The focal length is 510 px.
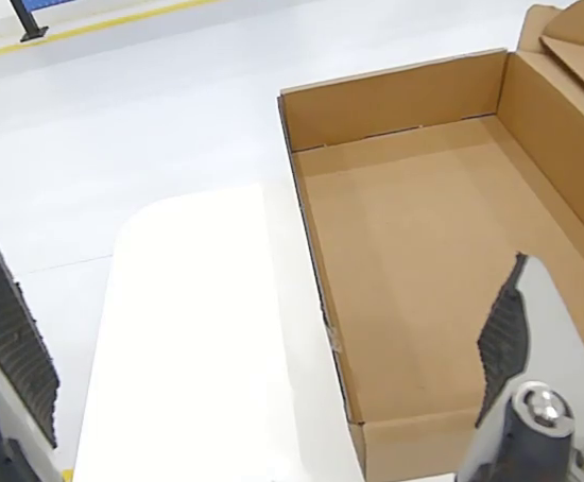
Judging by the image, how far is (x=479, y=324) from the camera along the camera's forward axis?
1.128ft

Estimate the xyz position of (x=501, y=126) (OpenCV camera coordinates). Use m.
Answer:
(0.193, -0.106, 0.483)

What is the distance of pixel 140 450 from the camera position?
1.004ft

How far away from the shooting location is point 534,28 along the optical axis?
1.529 feet

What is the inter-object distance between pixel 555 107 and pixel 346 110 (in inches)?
6.60

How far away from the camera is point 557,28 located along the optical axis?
1.530ft

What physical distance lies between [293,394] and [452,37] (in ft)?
6.475

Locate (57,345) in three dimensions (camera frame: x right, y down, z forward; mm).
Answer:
(-591, 265, 1241)

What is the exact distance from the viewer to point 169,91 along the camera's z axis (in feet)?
6.579

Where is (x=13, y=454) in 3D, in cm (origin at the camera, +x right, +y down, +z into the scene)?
(-4.4, 3.4, 7.7)

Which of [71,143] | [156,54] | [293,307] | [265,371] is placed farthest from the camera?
[156,54]

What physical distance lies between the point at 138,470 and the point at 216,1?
8.704ft

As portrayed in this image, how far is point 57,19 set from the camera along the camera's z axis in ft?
8.956

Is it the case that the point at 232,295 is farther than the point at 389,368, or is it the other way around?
the point at 232,295

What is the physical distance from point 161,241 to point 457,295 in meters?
0.239

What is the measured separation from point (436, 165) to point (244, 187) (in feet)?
0.562

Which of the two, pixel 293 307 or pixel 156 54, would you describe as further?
pixel 156 54

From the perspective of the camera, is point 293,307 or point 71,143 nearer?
point 293,307

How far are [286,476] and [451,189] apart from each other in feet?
0.868

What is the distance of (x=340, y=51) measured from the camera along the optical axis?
203.1 cm

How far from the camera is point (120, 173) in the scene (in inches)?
66.20

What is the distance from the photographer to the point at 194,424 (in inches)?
12.43

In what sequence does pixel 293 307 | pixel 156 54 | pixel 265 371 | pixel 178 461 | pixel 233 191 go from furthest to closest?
pixel 156 54
pixel 233 191
pixel 293 307
pixel 265 371
pixel 178 461
